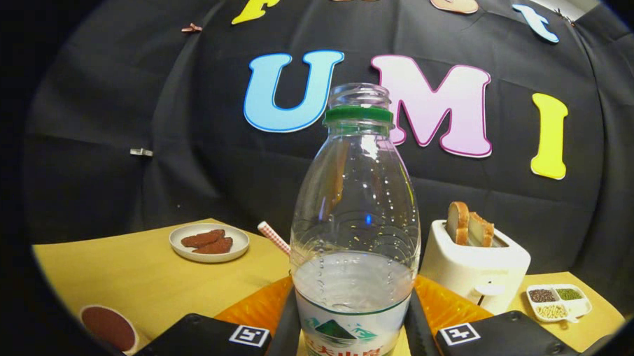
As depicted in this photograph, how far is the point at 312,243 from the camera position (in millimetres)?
94

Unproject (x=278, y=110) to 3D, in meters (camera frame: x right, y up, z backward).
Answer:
(-0.126, 0.238, -0.677)

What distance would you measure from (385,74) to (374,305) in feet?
2.056

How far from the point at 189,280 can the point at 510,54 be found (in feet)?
3.461

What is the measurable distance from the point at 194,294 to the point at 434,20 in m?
1.011

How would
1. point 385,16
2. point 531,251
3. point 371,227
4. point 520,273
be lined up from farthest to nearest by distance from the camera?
point 385,16 > point 531,251 > point 520,273 > point 371,227

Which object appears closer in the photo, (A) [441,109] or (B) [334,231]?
(B) [334,231]

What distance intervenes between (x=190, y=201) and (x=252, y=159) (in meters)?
0.403

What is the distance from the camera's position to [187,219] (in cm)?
88.6

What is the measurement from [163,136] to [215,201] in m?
0.473

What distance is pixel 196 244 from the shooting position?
0.481 metres

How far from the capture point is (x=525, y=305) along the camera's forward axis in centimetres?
22.5

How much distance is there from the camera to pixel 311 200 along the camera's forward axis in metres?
0.097

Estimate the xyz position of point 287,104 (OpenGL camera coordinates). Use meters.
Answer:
(-0.094, 0.255, -0.665)

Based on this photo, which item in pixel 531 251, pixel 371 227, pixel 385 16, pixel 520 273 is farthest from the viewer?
pixel 385 16

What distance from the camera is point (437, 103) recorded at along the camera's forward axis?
50.0 cm

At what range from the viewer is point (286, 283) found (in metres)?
0.123

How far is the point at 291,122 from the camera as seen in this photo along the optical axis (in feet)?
2.159

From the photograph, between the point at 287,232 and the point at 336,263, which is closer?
the point at 336,263

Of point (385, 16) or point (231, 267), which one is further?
point (385, 16)

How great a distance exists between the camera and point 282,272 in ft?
1.425

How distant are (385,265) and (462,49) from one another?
0.726 metres

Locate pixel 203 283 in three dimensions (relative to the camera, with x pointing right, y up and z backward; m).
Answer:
(-0.217, -0.215, -0.340)
